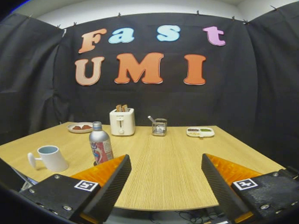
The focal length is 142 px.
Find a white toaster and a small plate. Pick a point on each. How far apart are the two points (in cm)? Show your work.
White toaster: at (122, 120), depth ≈ 73.8 cm
Small plate: at (80, 127), depth ≈ 79.7 cm
Gap in the image plane ≈ 32.1 cm
Depth gap = 79.7 − 73.8 = 5.9 cm
Total distance = √(gap in the image plane² + depth gap²) = √(32.1² + 5.9²) = 32.6 cm
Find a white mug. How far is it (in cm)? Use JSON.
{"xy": [51, 158], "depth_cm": 27.8}
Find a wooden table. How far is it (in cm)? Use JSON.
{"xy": [167, 171], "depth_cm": 41.4}
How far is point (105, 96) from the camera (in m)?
0.989
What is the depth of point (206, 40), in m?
0.891
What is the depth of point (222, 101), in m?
0.960
